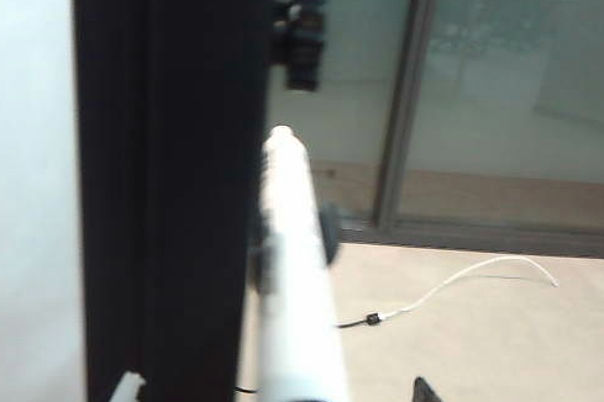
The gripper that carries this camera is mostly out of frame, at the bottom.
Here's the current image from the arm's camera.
How should I move — left/right, up/down — so the gripper aims at the frame post at (176, 146)?
Answer:
0.020 meters left, 0.031 meters up
How far is the frame post at (176, 146) in front of your fingers, counting only the gripper's forward direction?
Answer:
0.028 meters
